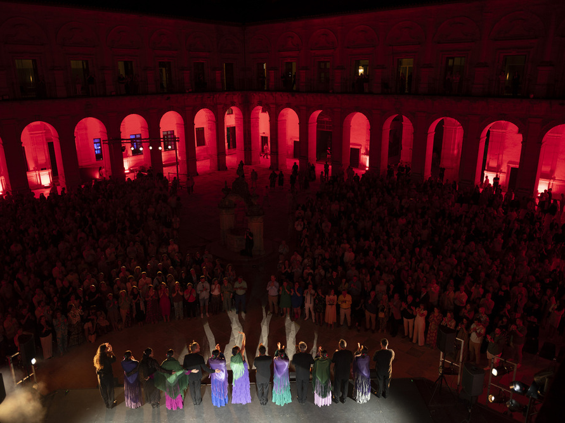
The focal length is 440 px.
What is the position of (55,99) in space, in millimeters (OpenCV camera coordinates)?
(-11603, -5752, 22371)

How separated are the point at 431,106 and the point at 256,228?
42.2ft

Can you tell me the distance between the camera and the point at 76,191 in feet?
68.1

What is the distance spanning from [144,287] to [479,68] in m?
18.4

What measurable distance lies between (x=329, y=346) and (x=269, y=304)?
249 centimetres

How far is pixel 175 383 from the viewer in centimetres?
799

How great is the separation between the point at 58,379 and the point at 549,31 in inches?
867

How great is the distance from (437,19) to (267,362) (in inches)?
794

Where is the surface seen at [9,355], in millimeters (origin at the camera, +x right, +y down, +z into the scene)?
(-5900, 3121, 9475)

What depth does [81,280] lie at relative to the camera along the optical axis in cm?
1156

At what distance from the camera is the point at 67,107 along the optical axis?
2304cm

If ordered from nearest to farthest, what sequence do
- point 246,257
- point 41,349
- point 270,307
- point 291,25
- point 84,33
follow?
point 41,349
point 270,307
point 246,257
point 84,33
point 291,25

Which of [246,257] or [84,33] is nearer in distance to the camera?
[246,257]

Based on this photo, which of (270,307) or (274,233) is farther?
(274,233)

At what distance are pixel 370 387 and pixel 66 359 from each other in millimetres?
6871

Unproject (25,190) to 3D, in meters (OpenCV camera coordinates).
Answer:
(-13.12, -1.05, 22.36)

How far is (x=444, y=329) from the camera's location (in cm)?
836

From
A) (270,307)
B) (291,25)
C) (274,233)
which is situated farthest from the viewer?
(291,25)

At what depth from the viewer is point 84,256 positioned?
507 inches

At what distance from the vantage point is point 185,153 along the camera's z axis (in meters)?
28.3

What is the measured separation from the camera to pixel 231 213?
16354 mm

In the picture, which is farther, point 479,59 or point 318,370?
point 479,59

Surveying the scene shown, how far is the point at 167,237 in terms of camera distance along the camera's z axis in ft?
49.5
